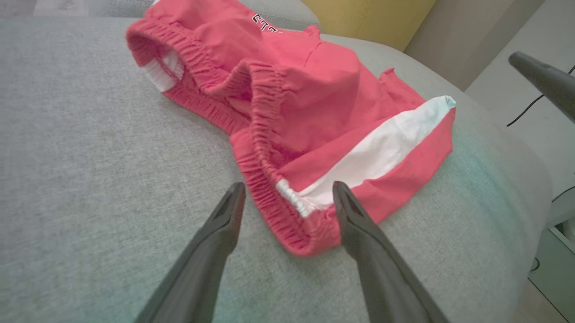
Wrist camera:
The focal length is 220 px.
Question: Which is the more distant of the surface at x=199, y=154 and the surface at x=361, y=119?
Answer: surface at x=361, y=119

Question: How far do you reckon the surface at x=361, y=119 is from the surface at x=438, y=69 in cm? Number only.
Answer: 79.0

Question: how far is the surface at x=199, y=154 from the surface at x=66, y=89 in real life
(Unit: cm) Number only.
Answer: 10.0

